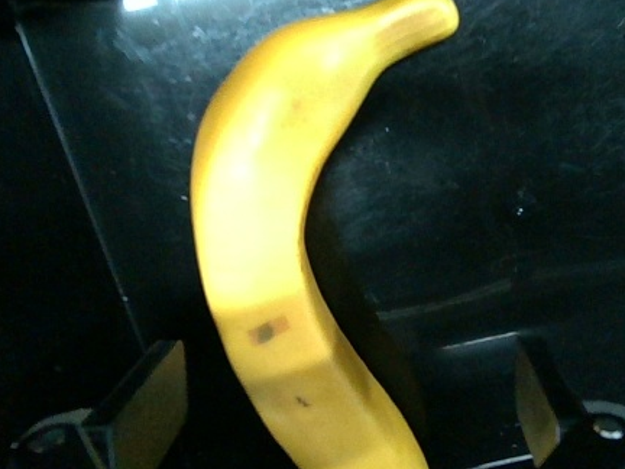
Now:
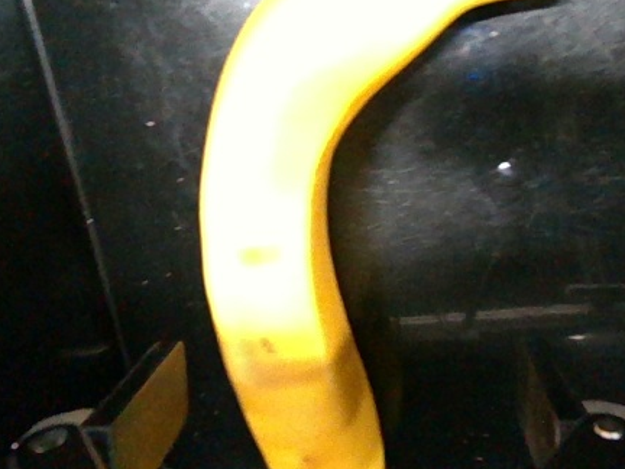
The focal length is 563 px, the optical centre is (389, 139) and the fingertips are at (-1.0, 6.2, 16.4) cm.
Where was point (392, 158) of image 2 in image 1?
[363, 178]
